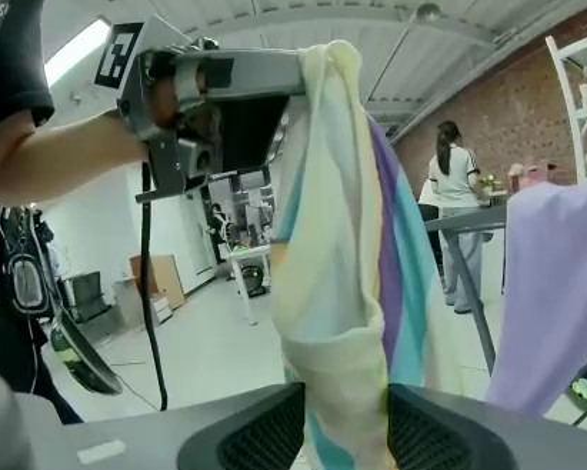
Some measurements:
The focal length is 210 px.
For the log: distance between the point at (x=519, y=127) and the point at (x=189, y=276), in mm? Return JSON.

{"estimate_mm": 5626}

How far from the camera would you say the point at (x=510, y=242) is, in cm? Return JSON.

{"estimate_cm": 16.7}

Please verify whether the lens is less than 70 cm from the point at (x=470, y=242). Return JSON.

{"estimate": false}

